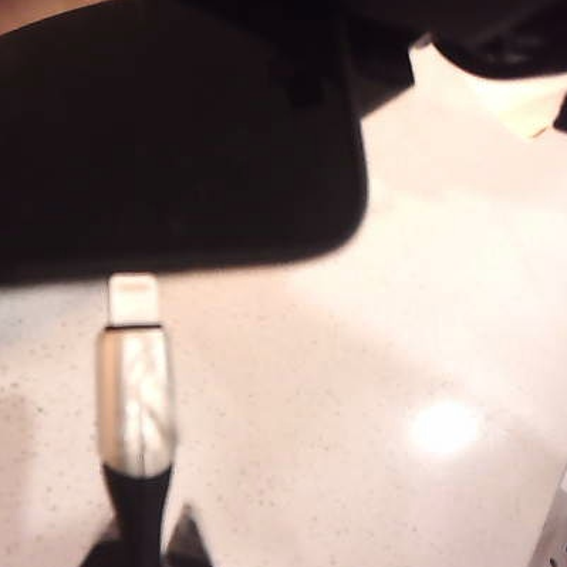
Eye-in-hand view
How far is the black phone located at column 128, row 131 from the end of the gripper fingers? Looks like 58 mm.
